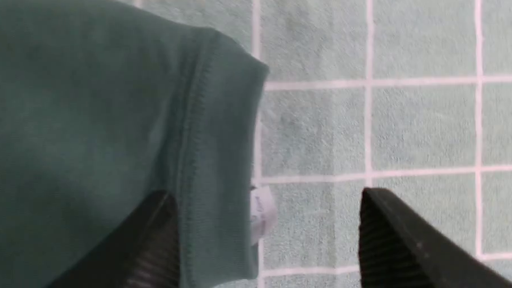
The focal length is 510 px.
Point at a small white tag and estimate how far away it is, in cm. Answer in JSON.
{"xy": [262, 205], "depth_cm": 20.7}
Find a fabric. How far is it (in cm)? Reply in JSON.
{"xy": [69, 104], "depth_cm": 18.2}
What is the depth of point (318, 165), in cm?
20.8
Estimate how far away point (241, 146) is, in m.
0.191
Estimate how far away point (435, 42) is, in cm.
21.0
